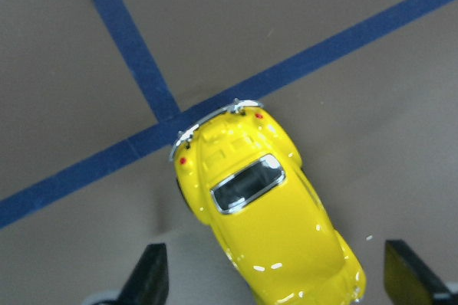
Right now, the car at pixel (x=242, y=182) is 0.054 meters from the gripper tips.
